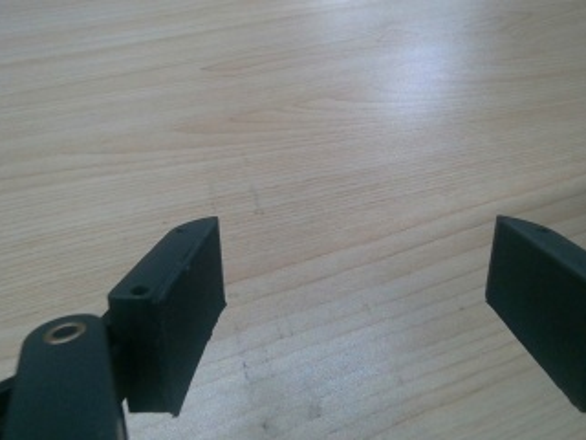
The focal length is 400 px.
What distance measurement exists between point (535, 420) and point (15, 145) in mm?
289

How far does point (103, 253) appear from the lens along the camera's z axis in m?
0.190

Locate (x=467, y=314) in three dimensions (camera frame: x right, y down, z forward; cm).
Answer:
(7.4, 4.0, 16.5)

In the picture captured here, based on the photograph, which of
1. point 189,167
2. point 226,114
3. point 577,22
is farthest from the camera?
point 577,22

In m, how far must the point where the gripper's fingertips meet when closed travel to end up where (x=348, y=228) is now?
0.081

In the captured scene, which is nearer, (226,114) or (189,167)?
(189,167)

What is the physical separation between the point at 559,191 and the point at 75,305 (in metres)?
0.240

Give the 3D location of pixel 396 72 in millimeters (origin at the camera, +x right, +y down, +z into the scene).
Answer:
(69, -98, 262)

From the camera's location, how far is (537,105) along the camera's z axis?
0.238 m

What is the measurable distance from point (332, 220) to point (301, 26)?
0.178 metres

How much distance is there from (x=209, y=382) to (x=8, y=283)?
10.5cm

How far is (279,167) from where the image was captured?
0.217m

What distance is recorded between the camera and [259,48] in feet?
0.925

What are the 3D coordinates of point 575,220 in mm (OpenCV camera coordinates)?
(141, 0, 190)

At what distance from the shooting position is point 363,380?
15.2 centimetres

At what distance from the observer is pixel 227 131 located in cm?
23.5

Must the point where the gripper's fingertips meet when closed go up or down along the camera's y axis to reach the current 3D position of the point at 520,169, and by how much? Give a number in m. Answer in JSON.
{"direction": "up", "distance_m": 0.035}

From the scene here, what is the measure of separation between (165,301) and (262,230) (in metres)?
0.126

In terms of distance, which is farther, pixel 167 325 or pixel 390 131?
pixel 390 131

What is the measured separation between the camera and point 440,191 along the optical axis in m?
0.203

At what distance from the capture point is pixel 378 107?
24.2 centimetres

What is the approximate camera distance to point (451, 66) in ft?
0.864

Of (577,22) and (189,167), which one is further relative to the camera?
(577,22)

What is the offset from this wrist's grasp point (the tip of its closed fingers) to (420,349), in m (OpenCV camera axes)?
(0.036, 0.045, 0.045)

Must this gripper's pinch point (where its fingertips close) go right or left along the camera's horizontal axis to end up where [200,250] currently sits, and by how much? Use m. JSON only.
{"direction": "left", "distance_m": 0.035}

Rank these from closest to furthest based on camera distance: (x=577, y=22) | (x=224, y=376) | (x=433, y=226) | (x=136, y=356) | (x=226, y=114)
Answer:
(x=136, y=356) → (x=224, y=376) → (x=433, y=226) → (x=226, y=114) → (x=577, y=22)

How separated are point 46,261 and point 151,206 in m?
0.052
